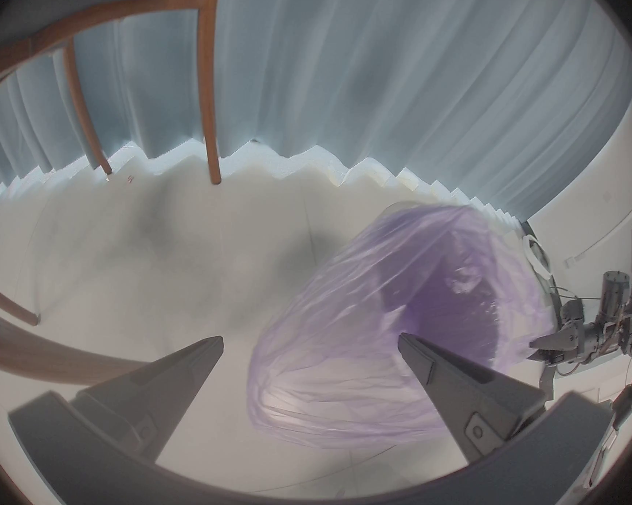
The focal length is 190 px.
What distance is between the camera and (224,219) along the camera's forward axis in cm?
38.2

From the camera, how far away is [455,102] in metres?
0.36

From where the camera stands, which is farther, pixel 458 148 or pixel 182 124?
pixel 458 148

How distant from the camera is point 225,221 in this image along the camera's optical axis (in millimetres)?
381

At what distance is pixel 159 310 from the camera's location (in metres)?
0.26

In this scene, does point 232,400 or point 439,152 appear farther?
point 439,152

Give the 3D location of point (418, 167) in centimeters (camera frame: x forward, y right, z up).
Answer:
(68.0, 42.6, 34.5)

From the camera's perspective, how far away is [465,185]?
759 millimetres

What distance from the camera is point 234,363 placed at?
271 mm

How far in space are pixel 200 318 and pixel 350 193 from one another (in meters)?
0.51

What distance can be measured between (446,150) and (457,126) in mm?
101

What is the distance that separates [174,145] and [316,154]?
43.6 centimetres

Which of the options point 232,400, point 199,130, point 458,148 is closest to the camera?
point 232,400

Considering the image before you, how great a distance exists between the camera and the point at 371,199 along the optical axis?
1.921ft

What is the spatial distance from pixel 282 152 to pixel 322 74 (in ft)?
0.74

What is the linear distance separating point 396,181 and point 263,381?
2.544 feet

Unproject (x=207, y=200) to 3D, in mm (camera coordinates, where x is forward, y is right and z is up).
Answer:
(386, -250, 120)

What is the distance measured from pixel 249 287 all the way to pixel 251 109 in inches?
17.14

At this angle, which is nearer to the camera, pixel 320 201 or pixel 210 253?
pixel 210 253

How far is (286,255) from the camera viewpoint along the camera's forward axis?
400 millimetres

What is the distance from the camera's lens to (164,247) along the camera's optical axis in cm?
30.5

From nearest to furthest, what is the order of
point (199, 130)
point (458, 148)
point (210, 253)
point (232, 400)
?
point (232, 400), point (210, 253), point (199, 130), point (458, 148)

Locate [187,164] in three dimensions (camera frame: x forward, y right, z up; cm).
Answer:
(40.5, -33.9, 23.1)
